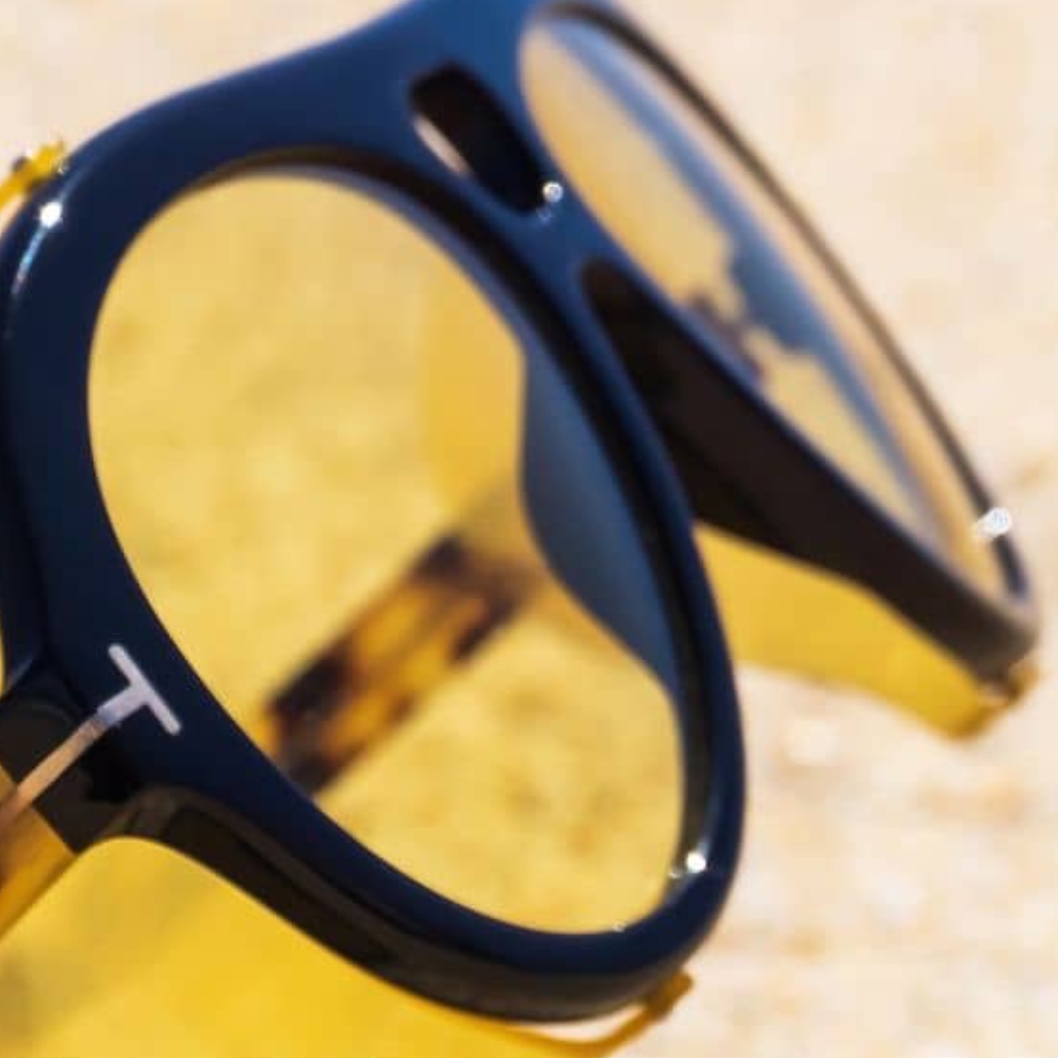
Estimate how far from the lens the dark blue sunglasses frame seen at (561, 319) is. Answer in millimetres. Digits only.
263

